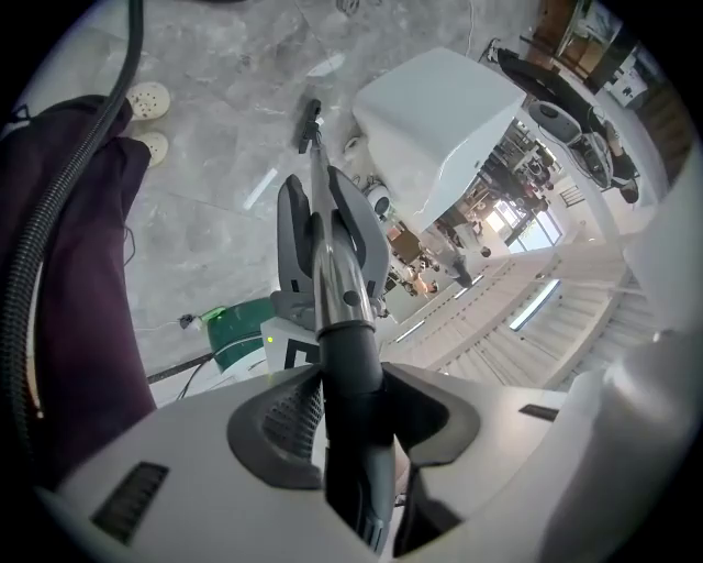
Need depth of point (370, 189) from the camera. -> 1.324 metres.
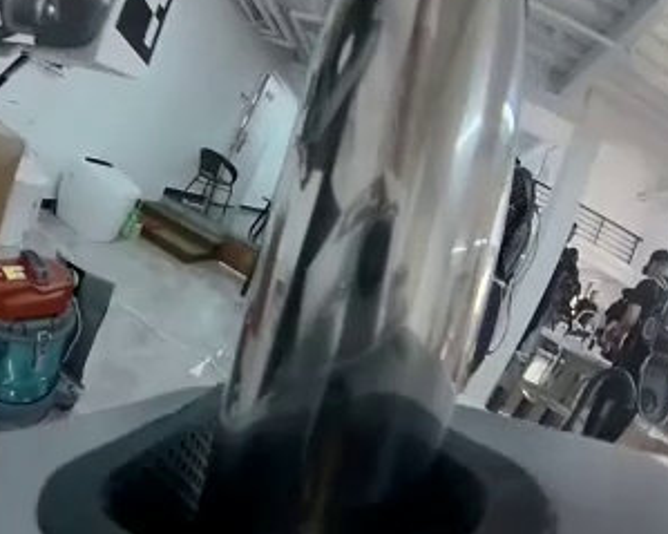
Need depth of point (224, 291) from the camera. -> 2.511 metres.
